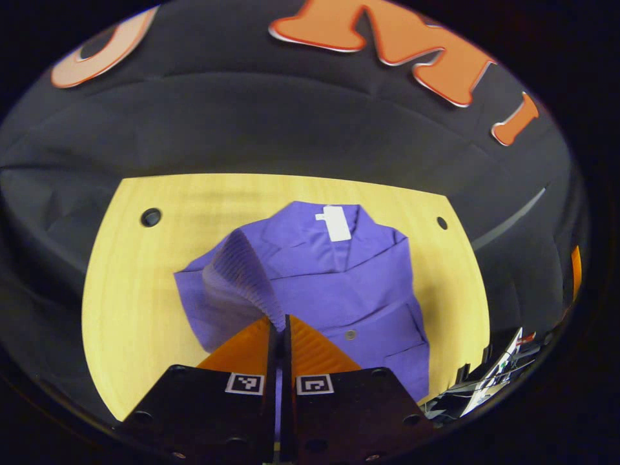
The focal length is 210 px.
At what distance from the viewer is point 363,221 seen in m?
0.529

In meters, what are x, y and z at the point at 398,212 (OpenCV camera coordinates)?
(0.284, -0.071, 0.612)

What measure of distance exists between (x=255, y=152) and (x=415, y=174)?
19.56 inches

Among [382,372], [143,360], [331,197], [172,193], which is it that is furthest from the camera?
[331,197]

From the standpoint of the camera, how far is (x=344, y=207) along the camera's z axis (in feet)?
1.783

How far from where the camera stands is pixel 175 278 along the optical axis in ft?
1.018

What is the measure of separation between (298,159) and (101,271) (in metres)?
0.572

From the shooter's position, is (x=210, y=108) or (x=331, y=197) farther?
(x=331, y=197)

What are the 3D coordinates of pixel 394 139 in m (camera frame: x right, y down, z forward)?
(0.210, -0.248, 0.420)

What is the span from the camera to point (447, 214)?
710 millimetres

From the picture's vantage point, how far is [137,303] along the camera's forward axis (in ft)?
0.928

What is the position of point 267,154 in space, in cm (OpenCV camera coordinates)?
(-9.2, -20.6, 44.0)

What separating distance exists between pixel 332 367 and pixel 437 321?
54.1 cm

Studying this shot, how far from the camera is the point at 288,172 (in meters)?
0.530

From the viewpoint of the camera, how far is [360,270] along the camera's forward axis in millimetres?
444

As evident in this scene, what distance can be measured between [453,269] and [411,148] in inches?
17.63

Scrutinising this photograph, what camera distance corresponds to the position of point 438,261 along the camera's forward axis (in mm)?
553

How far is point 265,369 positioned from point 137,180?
649 mm

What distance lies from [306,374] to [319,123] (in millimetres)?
429

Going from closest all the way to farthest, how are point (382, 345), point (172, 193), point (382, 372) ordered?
point (382, 372) → point (382, 345) → point (172, 193)

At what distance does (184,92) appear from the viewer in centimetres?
21.6

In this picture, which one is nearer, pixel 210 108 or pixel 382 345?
pixel 210 108
